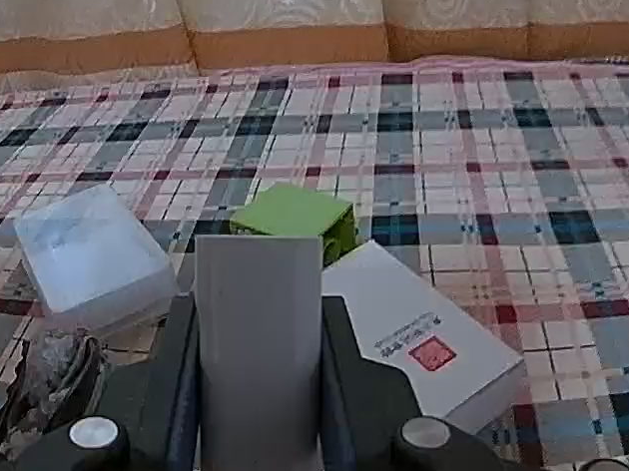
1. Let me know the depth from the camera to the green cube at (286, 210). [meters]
0.240 m
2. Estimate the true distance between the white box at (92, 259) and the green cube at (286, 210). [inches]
3.1 in
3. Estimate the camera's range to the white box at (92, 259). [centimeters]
23.7 cm
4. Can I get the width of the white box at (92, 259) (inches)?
2.0 in
